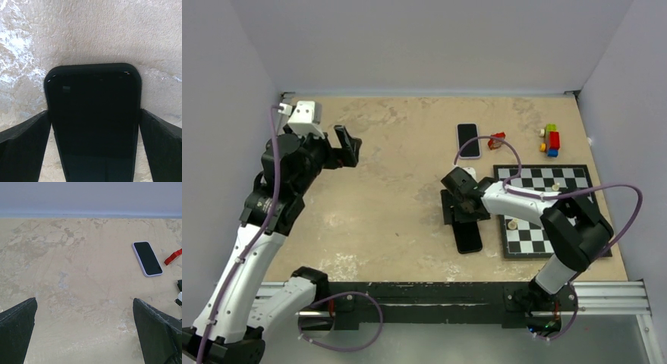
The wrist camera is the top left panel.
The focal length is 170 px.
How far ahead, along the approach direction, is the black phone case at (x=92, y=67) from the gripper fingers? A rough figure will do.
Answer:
Still 17 mm.
